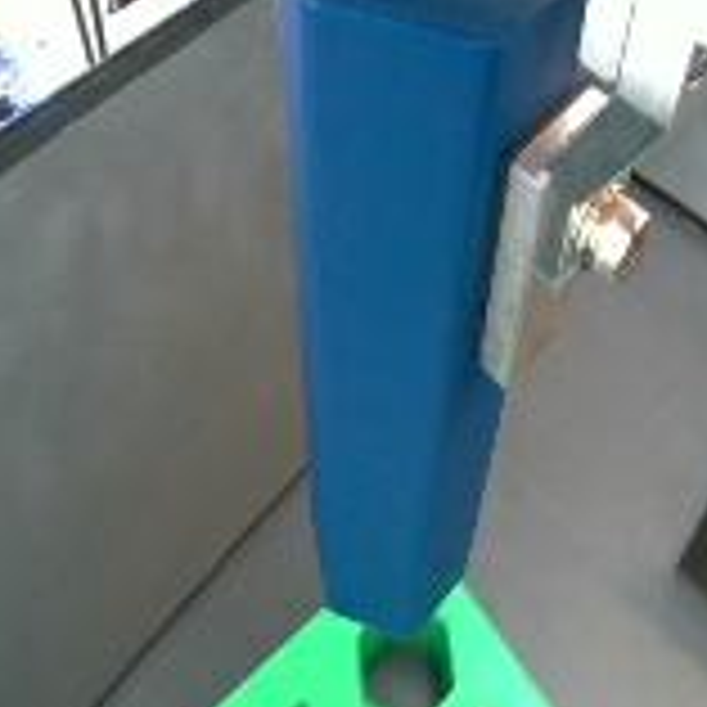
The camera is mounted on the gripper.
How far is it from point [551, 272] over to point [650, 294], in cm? 46.9 centimetres.
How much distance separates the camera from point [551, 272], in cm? 11.8 centimetres.
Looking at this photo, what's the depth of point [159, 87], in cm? 42.4 centimetres.
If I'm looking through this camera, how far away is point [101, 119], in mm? 406 millimetres.
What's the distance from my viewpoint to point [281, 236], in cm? 46.3 centimetres.
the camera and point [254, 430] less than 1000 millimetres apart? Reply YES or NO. YES.
